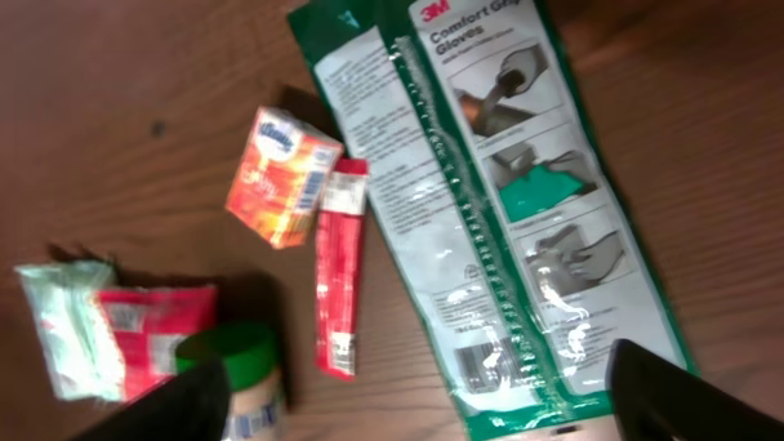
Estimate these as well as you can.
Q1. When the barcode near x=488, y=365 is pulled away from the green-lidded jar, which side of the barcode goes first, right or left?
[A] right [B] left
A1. [A]

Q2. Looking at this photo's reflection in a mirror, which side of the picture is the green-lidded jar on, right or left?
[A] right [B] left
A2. [A]

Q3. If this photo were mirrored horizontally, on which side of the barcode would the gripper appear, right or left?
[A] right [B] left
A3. [A]

